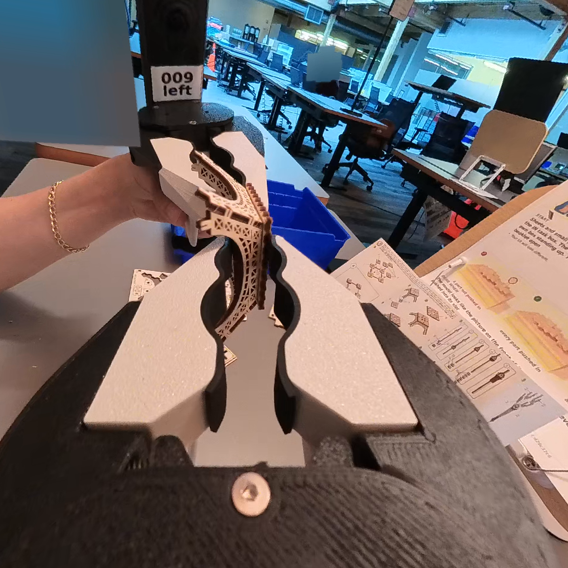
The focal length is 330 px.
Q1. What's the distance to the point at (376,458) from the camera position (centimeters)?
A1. Its depth is about 6.2 cm.

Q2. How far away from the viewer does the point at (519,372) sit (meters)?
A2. Estimated at 0.345 m.

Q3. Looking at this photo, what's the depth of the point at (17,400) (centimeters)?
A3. Estimated at 28.4 cm.

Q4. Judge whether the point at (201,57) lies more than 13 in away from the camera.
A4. No

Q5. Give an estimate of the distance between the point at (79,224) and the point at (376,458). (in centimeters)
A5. I'd say 30.8 cm.

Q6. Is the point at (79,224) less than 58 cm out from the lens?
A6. Yes

